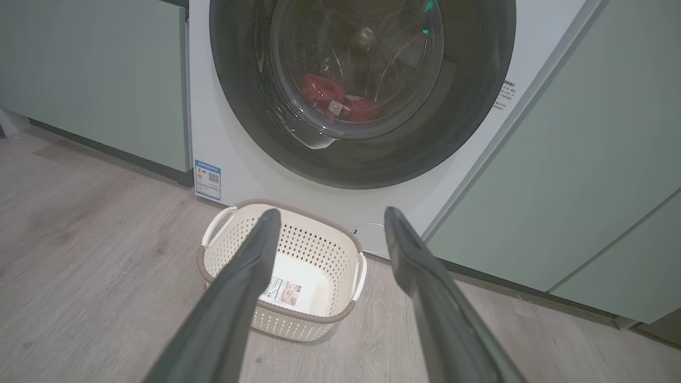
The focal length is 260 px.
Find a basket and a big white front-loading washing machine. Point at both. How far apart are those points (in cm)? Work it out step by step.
Basket: pixel (308, 298), depth ≈ 63.0 cm
Big white front-loading washing machine: pixel (358, 94), depth ≈ 60.4 cm
Gap across the image ≈ 49.5 cm
Depth gap = 63.0 - 60.4 = 2.6 cm
Straight-line distance = √(gap across the image² + depth gap²) = √(49.5² + 2.6²) = 49.6 cm
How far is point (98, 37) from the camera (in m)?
0.52
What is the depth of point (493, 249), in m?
0.70
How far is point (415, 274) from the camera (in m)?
0.07
